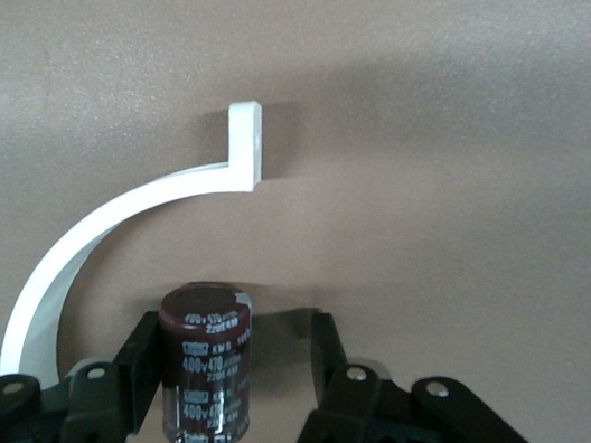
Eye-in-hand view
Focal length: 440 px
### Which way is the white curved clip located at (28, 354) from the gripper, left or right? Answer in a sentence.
Compared with the jaws, the white curved clip located at (28, 354) is off to the left.

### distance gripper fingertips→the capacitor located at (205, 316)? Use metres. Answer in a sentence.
The capacitor located at (205, 316) is located 0.039 metres from the end effector's fingertips.

